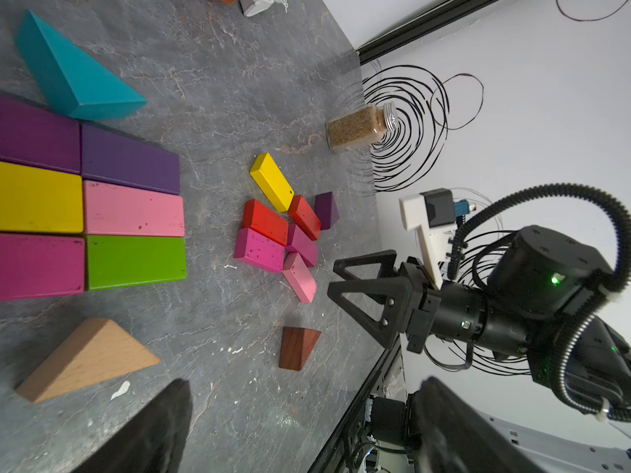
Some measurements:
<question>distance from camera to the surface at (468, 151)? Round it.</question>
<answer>67 centimetres</answer>
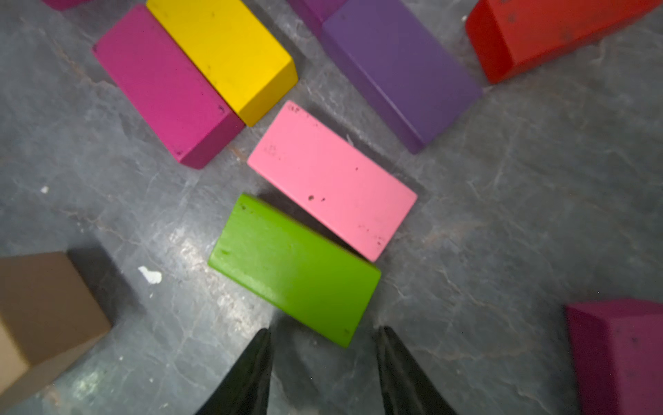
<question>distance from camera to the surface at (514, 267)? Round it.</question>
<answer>10 centimetres</answer>
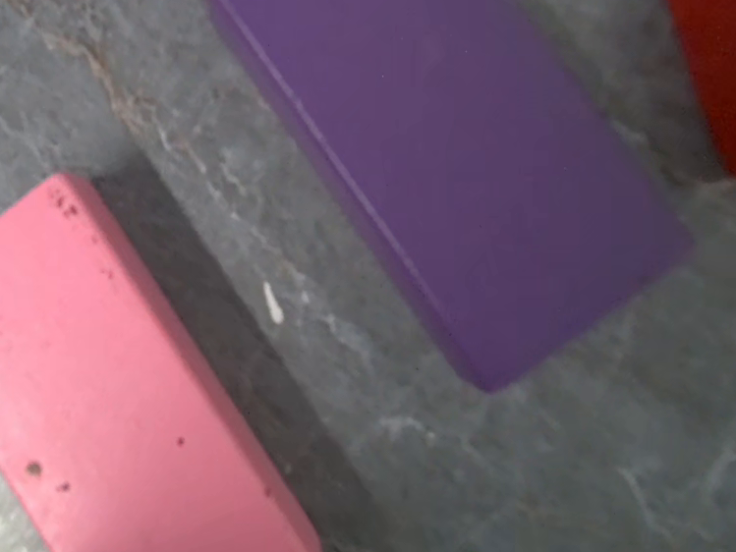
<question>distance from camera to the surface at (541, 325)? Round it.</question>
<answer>9 centimetres</answer>
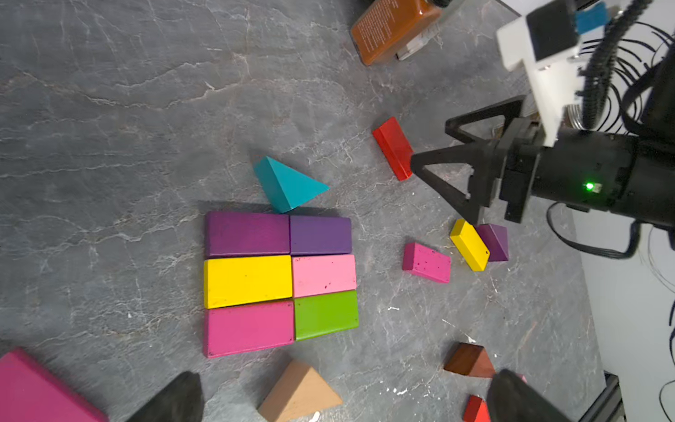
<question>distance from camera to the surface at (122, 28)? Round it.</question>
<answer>21 centimetres</answer>
